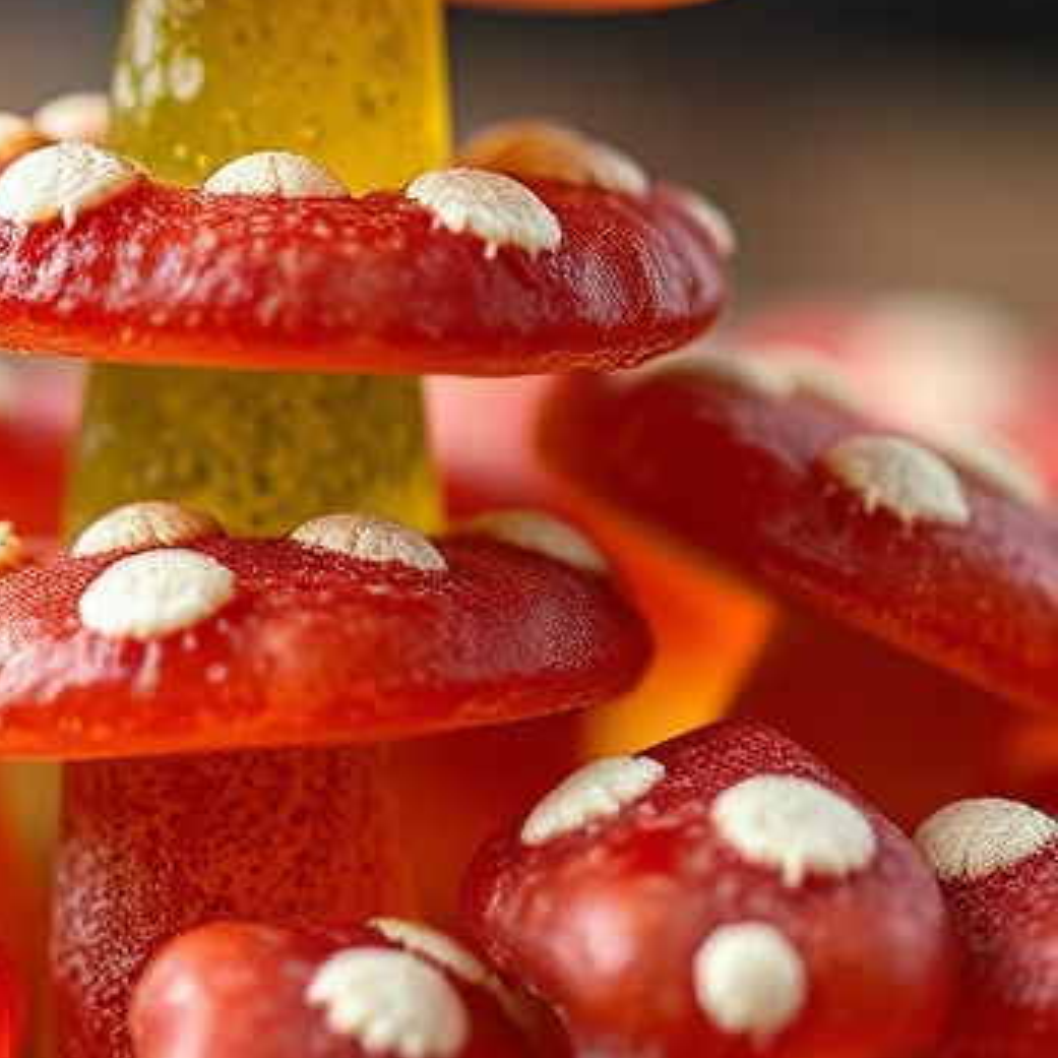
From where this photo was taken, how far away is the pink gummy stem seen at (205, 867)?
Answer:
About 11.1 cm
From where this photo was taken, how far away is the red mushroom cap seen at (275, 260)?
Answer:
About 10.0 cm
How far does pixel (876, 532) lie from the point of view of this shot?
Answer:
About 11.0 cm
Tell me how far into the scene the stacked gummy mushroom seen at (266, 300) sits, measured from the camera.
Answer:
About 9.9 cm
